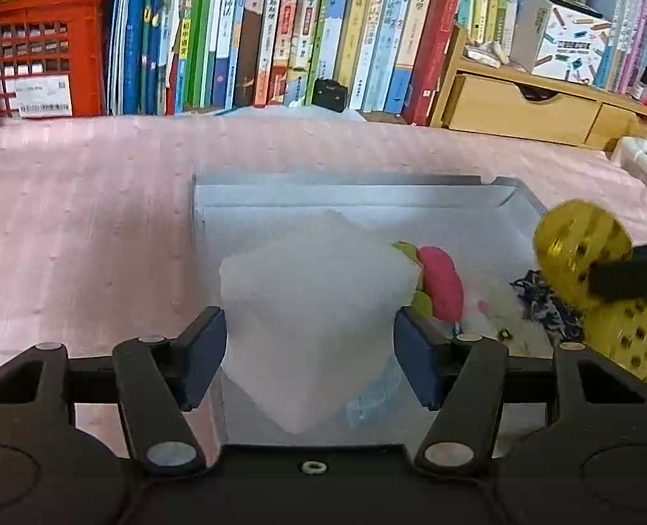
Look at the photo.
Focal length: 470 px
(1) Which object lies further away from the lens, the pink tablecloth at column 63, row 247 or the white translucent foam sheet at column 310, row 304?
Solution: The pink tablecloth is further away.
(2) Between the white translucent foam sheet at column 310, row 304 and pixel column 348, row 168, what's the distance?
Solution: It comes to 12.2 inches.
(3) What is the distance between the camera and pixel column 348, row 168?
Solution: 17.1 inches.
